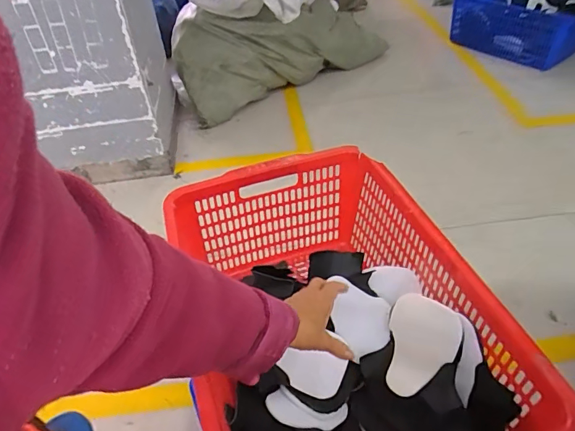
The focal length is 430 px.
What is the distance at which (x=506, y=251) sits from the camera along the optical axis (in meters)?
1.23

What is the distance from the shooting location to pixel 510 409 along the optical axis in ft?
1.90

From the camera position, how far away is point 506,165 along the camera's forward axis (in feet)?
4.82

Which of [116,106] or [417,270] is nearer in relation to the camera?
[417,270]

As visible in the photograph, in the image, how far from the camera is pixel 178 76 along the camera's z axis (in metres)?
1.71

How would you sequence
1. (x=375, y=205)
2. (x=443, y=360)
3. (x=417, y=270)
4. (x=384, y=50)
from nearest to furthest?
(x=443, y=360)
(x=417, y=270)
(x=375, y=205)
(x=384, y=50)

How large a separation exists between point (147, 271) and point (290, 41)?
1.53 meters

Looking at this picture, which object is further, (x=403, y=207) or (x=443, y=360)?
(x=403, y=207)

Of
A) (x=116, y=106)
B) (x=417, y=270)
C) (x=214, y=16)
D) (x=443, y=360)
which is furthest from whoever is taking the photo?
(x=214, y=16)

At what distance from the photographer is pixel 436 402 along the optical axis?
23.51 inches

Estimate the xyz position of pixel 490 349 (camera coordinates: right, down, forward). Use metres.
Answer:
(0.268, 0.178, 0.591)

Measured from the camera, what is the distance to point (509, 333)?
22.10 inches

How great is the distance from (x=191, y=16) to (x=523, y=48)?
4.547 feet

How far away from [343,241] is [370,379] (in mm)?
335

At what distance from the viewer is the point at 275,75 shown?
5.548 feet

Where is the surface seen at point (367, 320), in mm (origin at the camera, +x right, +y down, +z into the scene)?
(125, 166, 695)

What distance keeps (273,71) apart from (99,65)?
68.7 centimetres

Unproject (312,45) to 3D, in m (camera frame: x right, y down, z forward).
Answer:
(0.093, -0.654, 1.666)

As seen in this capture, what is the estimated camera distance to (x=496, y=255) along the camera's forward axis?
4.024 ft

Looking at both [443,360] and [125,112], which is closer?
[443,360]

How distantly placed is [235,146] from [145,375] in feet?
4.72

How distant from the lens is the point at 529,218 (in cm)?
130.9

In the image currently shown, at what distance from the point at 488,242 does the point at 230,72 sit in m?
1.05
